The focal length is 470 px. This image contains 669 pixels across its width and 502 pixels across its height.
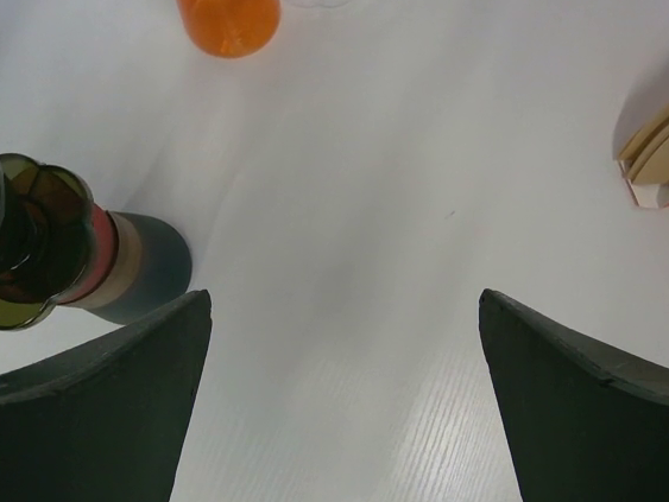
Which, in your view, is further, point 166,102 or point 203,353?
point 166,102

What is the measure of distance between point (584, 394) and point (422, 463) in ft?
0.97

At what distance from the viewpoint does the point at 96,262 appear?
0.27m

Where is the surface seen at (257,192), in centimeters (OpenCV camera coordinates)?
(-6.5, -4.9, 39.4)

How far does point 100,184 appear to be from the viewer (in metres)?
0.41

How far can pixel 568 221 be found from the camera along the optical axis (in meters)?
0.37

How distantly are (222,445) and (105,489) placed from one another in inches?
11.57

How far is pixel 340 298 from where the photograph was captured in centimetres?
37.3

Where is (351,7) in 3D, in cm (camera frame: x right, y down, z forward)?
(1.5, -22.4, 42.3)

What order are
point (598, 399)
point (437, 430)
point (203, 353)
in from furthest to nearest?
point (437, 430)
point (203, 353)
point (598, 399)

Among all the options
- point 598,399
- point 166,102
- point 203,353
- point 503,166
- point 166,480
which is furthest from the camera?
point 166,102

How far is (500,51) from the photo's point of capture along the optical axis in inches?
15.94

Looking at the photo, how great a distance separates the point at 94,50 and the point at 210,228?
0.21 metres

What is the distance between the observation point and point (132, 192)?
402 millimetres

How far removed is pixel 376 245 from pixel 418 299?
0.06m

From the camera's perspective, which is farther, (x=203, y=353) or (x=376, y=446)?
(x=376, y=446)

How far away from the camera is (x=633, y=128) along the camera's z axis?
0.38 metres

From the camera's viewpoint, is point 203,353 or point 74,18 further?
point 74,18

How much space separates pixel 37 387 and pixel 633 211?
16.52 inches

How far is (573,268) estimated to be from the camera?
0.37m

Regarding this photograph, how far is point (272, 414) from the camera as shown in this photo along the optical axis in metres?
0.36

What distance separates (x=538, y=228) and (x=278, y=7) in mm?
298

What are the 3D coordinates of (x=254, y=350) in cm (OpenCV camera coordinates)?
(-6.3, 7.9, 37.0)
